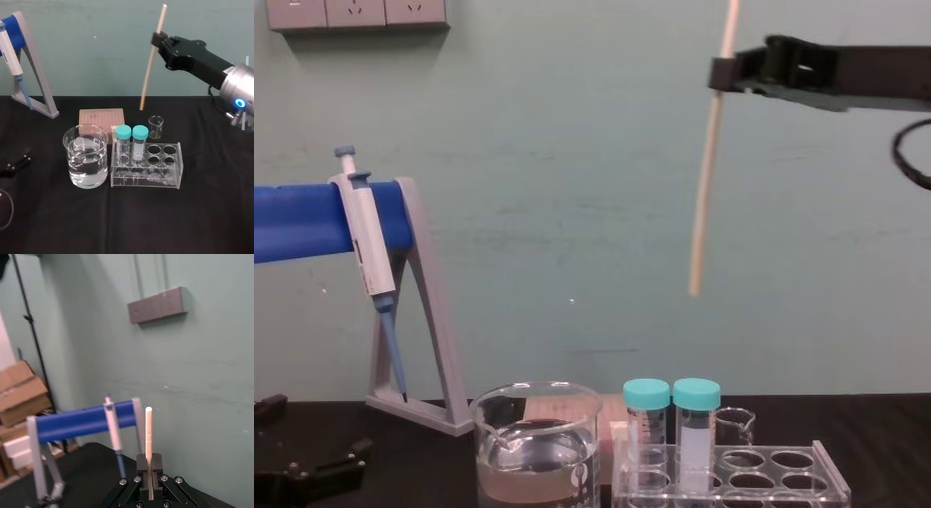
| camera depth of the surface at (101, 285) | 41.0 in. |
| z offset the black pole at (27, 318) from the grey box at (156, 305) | 11.2 in. |
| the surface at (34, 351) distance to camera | 77.1 in. |
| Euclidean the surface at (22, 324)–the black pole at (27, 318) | 42.0 in. |
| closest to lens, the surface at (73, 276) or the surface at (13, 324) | The surface at (73, 276). |
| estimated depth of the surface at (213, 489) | 34.3 in. |
